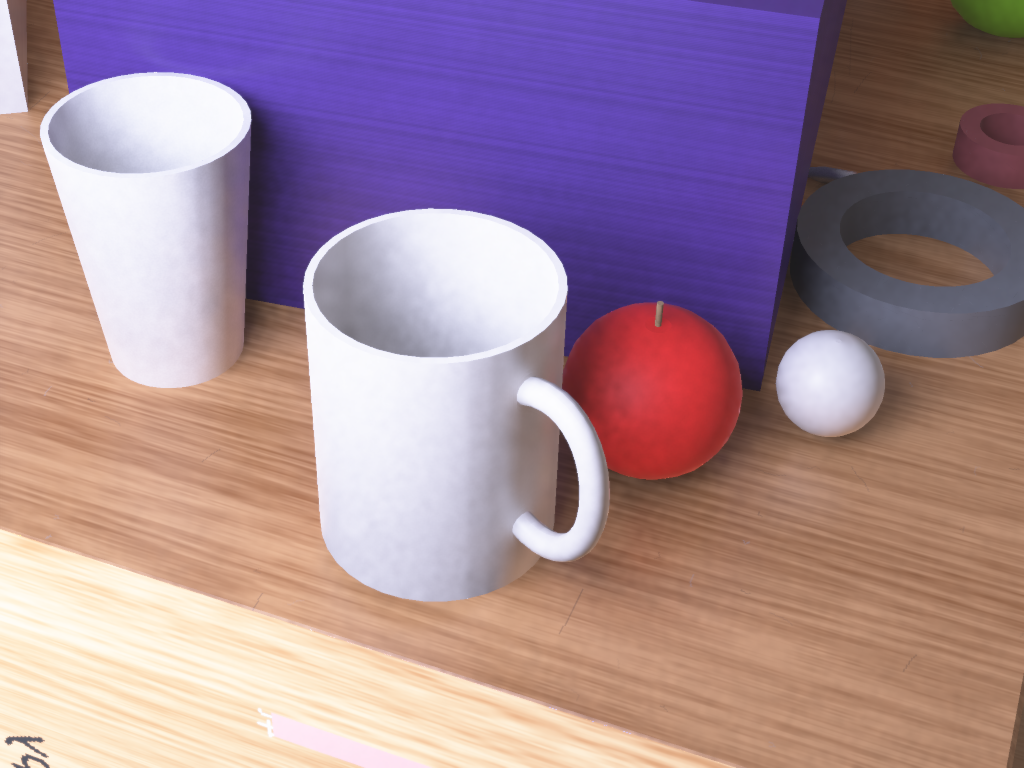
Query: Find the real distance, not the image one, between the ball at x=830, y=383 and the cup at x=158, y=222.
Result: 10.4 inches
Query: Find the real distance, not the image one, between the mug at x=446, y=429 and the spot at pixel x=522, y=468.
Result: 1.6 inches
Query: Find the real distance, not the image one, between the spot at pixel x=456, y=326 and the spot at pixel x=529, y=380.
Result: 3.4 inches
